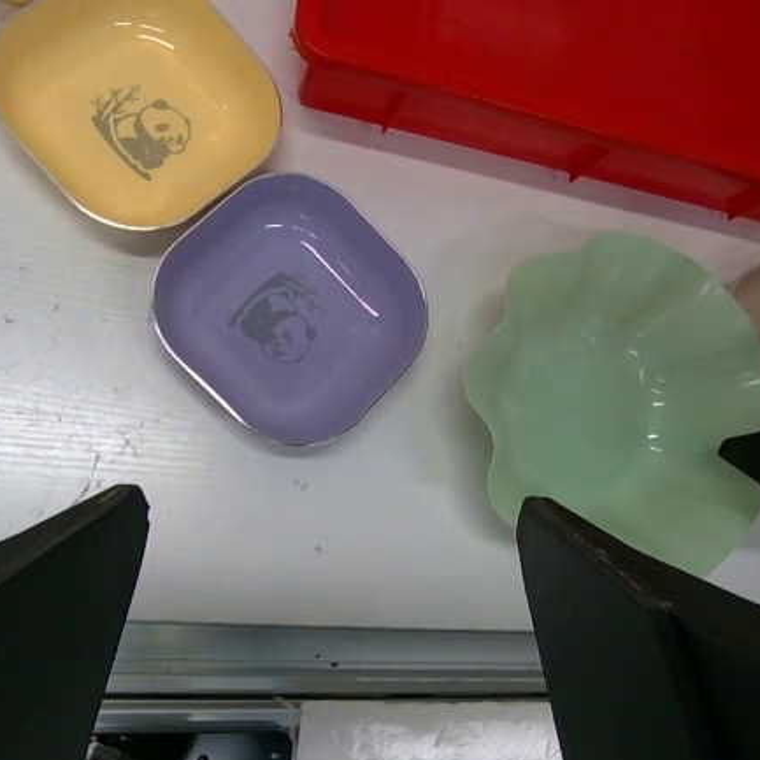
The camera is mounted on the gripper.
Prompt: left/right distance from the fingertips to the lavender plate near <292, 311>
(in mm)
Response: Maybe 36 millimetres left.

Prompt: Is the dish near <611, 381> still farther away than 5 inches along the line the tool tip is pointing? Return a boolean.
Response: True

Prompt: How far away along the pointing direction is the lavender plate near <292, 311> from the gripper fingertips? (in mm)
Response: I'd say 245 millimetres.

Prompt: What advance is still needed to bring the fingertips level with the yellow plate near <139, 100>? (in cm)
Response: Still 33.4 centimetres.

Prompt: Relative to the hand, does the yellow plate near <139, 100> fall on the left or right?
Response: Left!

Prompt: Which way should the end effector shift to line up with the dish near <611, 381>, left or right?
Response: Right, no doubt.

